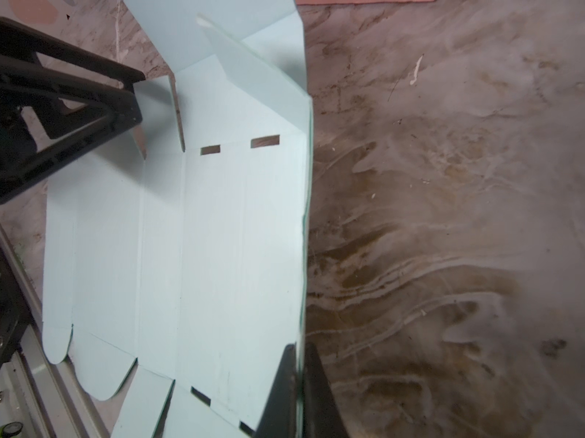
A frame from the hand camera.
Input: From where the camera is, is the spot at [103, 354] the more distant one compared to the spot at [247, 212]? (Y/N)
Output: Y.
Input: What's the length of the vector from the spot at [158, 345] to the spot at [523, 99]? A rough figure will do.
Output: Roughly 24cm.
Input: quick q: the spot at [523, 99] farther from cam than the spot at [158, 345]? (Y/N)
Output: N.
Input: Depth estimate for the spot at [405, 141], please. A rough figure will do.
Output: The depth is 14cm.
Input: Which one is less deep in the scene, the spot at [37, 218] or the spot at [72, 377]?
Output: The spot at [72, 377], by the look of it.
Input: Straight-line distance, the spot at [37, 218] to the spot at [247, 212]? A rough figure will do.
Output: 36cm
